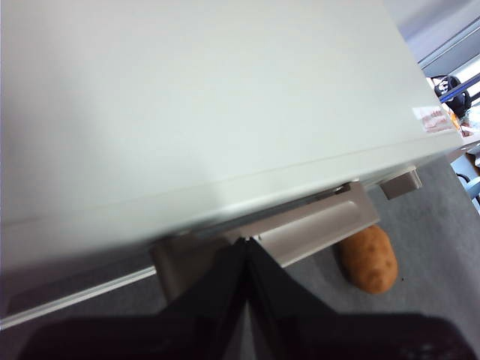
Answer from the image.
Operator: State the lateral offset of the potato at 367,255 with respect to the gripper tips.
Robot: 144 mm to the right.
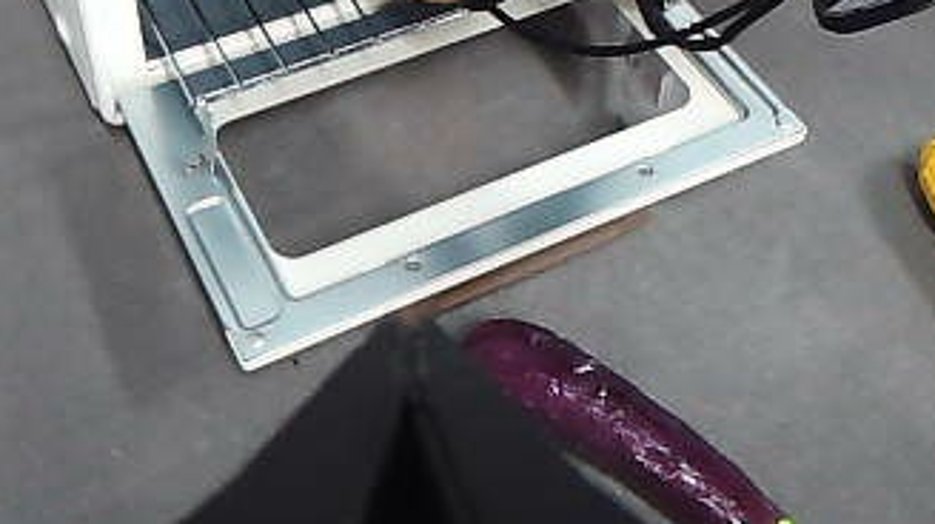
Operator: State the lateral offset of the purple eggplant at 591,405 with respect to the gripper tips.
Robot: 74 mm to the right.
